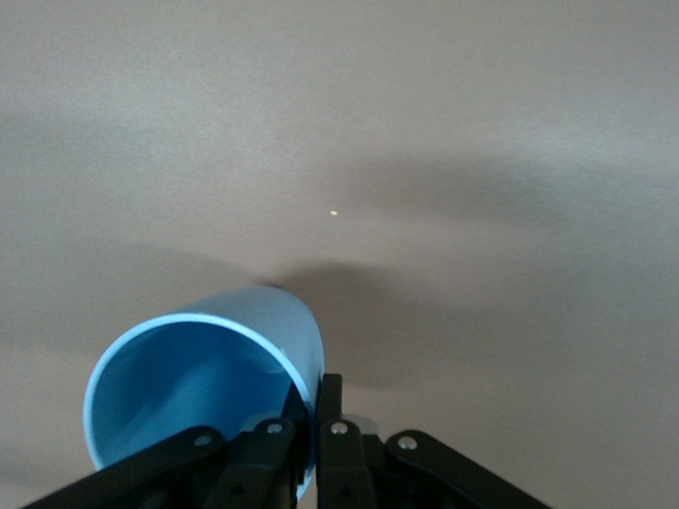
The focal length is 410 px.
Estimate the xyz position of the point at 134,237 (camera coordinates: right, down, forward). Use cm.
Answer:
(-12.3, -1.3, 24.1)

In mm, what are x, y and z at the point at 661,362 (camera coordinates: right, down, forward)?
(196, 64, 251)

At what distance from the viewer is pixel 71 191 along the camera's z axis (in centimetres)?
23.6

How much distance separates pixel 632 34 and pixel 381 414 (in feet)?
0.84

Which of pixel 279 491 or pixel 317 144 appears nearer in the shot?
pixel 279 491

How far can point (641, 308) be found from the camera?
24.4cm

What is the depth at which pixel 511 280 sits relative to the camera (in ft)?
0.79

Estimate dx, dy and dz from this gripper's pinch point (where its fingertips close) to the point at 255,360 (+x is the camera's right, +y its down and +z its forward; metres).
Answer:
(-0.040, -0.004, 0.071)

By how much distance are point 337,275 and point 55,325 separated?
0.18 m

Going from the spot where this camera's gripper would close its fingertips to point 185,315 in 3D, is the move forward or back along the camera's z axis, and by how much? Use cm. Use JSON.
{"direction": "back", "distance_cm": 3.1}

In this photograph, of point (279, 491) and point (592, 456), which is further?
point (592, 456)

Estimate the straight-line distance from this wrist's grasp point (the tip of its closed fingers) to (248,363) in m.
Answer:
0.08

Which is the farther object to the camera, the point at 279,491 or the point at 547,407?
the point at 547,407

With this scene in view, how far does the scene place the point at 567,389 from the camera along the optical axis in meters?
0.26

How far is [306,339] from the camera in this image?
0.17 m

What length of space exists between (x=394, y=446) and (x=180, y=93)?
207mm

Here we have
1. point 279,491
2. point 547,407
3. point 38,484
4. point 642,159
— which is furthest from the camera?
point 38,484

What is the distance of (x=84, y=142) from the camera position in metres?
0.23

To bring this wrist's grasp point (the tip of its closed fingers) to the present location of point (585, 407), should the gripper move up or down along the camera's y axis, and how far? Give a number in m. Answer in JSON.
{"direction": "down", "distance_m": 0.032}

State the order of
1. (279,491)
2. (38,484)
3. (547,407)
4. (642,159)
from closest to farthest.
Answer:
(279,491), (642,159), (547,407), (38,484)

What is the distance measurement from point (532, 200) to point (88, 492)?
0.759 feet

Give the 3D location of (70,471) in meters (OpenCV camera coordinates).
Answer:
(-0.187, 0.146, 0.281)

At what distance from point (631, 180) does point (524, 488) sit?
0.21 meters

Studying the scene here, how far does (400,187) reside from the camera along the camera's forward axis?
0.23 meters

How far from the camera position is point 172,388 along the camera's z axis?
0.18 metres

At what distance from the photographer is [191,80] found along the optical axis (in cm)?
22.0

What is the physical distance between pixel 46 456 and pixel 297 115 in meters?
0.28
